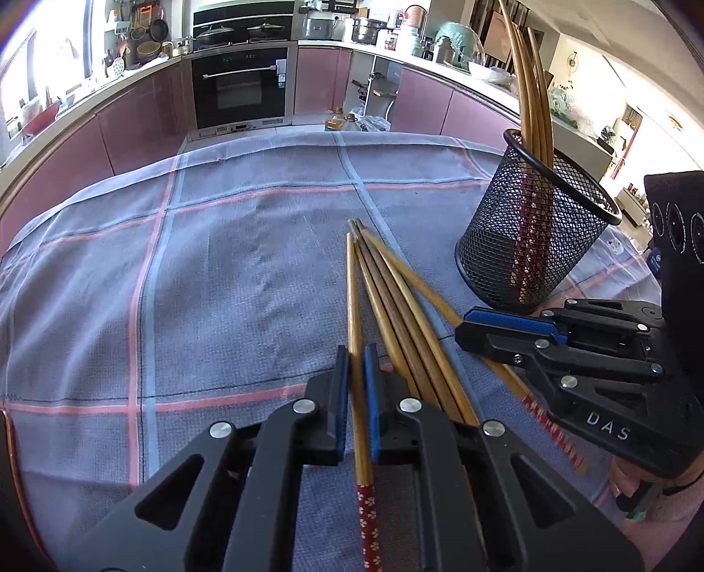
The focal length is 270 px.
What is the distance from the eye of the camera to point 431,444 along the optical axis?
0.062 metres

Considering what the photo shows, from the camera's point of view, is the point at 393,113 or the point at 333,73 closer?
the point at 393,113

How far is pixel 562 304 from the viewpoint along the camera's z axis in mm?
177

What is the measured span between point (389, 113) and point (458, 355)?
163.8 cm

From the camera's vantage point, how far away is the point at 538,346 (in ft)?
0.312

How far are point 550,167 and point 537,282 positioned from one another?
7.8 centimetres

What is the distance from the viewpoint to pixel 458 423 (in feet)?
0.244

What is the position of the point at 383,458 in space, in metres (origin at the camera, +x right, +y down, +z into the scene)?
(0.009, 0.051, 0.067)

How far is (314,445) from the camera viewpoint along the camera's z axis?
0.222ft

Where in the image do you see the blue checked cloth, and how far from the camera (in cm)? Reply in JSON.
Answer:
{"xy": [220, 286], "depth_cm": 14.3}

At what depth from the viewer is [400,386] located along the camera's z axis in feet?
0.319

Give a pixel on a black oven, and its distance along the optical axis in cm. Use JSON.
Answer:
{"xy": [242, 93], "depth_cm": 163.0}

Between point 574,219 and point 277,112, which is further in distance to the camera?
point 277,112

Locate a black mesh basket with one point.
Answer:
[537, 247]

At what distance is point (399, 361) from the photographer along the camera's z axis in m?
0.127

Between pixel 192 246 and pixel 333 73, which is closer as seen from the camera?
pixel 192 246

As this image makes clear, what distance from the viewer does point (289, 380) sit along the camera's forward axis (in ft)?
0.391

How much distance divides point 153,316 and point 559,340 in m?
0.220

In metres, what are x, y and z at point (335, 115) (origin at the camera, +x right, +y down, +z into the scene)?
(-0.129, -1.144, 1.582)
